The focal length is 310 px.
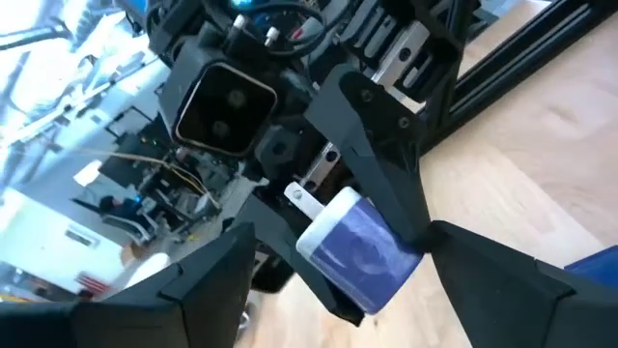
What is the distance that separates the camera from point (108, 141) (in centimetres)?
446.7

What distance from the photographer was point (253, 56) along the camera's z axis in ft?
0.541

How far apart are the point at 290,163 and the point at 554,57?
37.4cm

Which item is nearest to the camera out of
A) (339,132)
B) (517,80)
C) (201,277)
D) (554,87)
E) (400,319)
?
(201,277)

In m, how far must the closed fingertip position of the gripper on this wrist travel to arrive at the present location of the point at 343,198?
0.012

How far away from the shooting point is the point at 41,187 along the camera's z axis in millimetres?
4325

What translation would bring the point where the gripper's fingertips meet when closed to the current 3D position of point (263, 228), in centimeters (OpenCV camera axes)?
(-3.5, 0.7, 4.9)

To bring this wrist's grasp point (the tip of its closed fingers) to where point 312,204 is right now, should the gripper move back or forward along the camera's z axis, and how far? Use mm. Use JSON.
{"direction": "forward", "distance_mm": 40}

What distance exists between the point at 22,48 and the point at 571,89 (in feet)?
17.286

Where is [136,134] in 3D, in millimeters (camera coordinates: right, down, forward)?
(-2355, -572, 4188)

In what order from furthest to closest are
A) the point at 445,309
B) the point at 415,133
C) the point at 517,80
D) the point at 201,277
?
the point at 517,80 > the point at 445,309 > the point at 415,133 > the point at 201,277

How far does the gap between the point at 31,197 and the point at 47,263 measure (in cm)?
115.1

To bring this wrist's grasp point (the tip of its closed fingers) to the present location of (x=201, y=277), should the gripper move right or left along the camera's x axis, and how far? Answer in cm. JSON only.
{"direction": "left", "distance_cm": 3.4}

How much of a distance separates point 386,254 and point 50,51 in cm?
524.8

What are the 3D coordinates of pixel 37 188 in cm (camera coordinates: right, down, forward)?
(-382.4, 14.8, 431.5)

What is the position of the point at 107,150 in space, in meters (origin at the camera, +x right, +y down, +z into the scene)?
(-2.887, -0.383, 4.396)

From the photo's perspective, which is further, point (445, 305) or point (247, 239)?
point (445, 305)

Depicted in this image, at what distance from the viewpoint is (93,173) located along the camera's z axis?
4.369 meters

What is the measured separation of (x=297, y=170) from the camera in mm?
176

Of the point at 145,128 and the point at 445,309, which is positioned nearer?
the point at 445,309

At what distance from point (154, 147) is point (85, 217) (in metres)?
1.613

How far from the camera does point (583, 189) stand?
0.824 feet

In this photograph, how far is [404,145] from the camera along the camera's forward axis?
0.497 feet

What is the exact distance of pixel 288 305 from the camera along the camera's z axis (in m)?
0.444

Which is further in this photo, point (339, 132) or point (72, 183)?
point (72, 183)

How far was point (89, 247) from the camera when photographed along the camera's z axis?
4946 millimetres

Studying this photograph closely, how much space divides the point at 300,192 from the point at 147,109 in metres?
5.304
